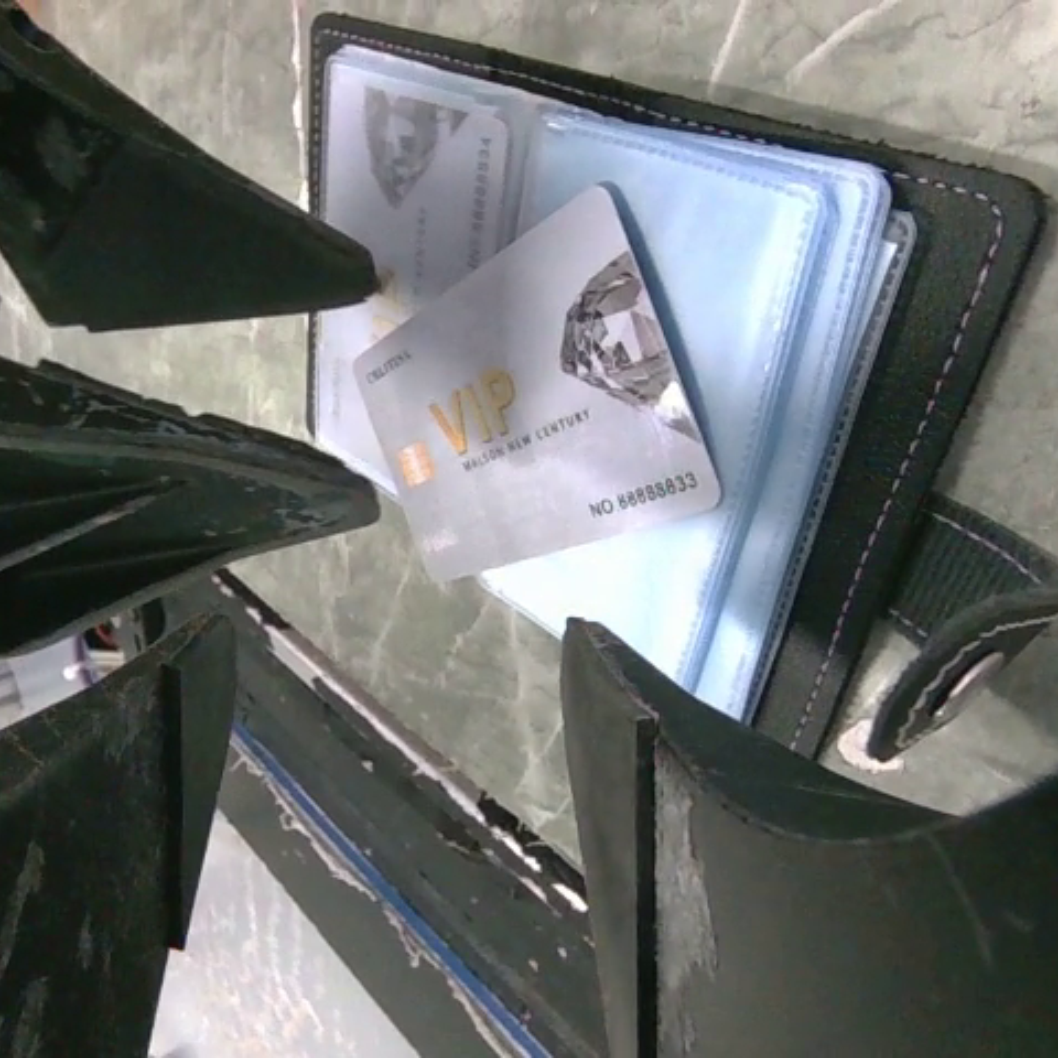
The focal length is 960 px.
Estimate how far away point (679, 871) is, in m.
0.079
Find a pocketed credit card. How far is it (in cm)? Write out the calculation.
Pixel: (530, 408)
Endpoints: (480, 269), (579, 543)
Apparent span = √((579 - 480)² + (543 - 269)²) = 291 px
True span ≈ 5.4 cm
Distance from the camera = focal length × true span / apparent span = 960 × 5.4 / 291 = 17.8 cm
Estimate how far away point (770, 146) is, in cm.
13.2
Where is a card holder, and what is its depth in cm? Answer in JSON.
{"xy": [964, 221], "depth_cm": 11.7}
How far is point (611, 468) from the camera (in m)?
0.164
